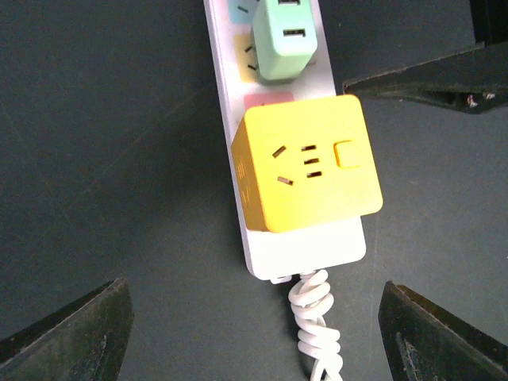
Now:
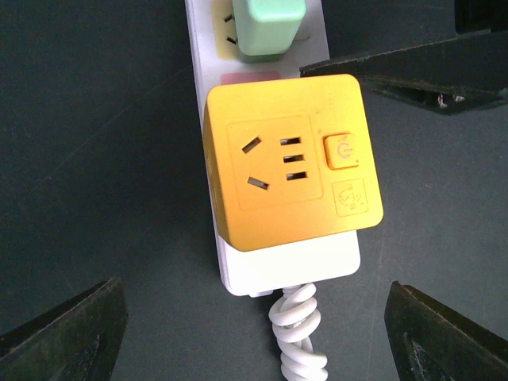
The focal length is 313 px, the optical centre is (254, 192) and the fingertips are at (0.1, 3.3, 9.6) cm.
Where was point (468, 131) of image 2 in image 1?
[448, 134]
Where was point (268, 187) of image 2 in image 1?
[293, 183]
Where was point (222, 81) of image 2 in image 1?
[245, 101]
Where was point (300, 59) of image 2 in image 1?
[308, 80]
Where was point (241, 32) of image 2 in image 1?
[264, 62]
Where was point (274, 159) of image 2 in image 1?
[296, 162]
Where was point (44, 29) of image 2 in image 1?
[78, 68]
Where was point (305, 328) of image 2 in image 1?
[320, 307]
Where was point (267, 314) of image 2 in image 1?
[287, 297]
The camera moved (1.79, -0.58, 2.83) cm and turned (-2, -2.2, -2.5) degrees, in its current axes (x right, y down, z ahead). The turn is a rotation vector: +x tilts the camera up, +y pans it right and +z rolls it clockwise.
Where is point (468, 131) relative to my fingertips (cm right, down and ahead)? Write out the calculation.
In image 1: (448, 134)
Lens distortion: small
Without the rotation = (448, 134) rotated by (2, 2.2, 2.5) degrees = (469, 130)
Parallax in x = 469 - 468 = 1 px, too small to triangulate
Depth: about 23.1 cm
Right of the camera: about 16.1 cm
Down from the camera: about -4.6 cm
Offset = (right, down, depth) - fingertips = (16.1, -4.6, 23.1) - (0.1, 3.3, 9.6) = (16.0, -7.9, 13.5) cm
Is that point where the fingertips would close? no
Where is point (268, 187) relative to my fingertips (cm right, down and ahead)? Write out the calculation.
In image 1: (293, 183)
Lens distortion: small
Without the rotation = (293, 183) rotated by (2, 2.2, 2.5) degrees = (306, 174)
Parallax in x = 306 - 268 = 38 px
Pixels from centre = 306 - 254 = 52 px
Depth = (focal length * move right - pixels from centre * move ahead) / parallax = (313 * 1.79 - 52 * 2.83) / 38 = (560.27 - 147.16) / 38 = 413.11 / 38 = 10.9 cm
Right of the camera = (x - centre x) * depth / focal length = (268 - 254) * 10.9 / 313 = 0.5 cm
Down from the camera = (y - centre y) * depth / focal length = (187 - 192) * 10.9 / 313 = -0.2 cm
Offset = (right, down, depth) - fingertips = (0.5, -0.2, 10.9) - (0.1, 3.3, 9.6) = (0.4, -3.5, 1.3) cm
Is that point where the fingertips would close? no
